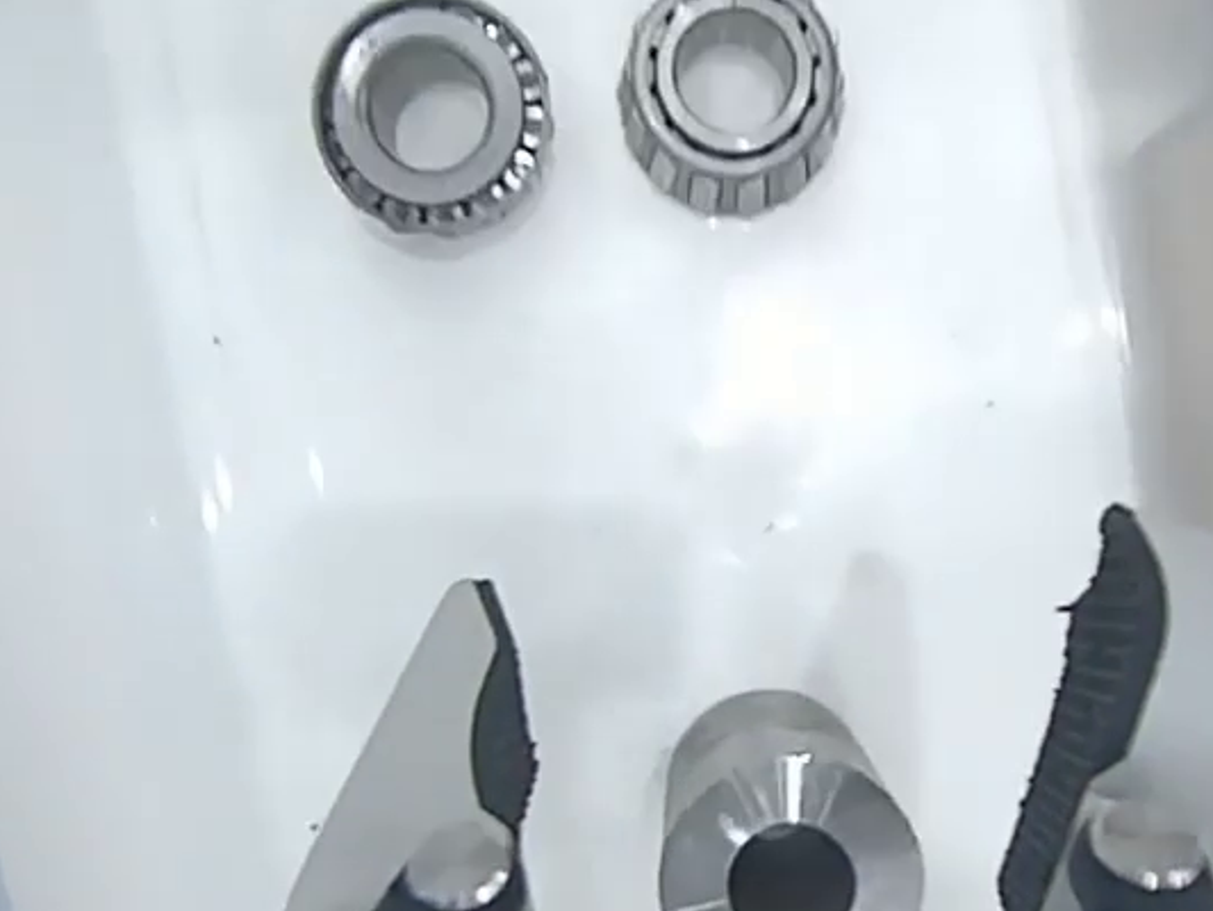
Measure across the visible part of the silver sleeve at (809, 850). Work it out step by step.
True span ≈ 3.7 cm
Endpoints: (661, 850), (920, 850)
Span in the image = 920 - 661 = 259 px
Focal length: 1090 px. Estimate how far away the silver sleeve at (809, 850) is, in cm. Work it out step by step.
Depth = focal length * true span / span in the image = 1090 * 3.7 / 259 = 15.6 cm
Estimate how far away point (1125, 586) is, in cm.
10.4
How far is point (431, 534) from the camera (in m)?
0.194
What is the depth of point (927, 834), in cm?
20.5
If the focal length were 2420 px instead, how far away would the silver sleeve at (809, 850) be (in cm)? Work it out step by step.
Depth = focal length * true span / span in the image = 2420 * 3.7 / 259 = 34.6 cm
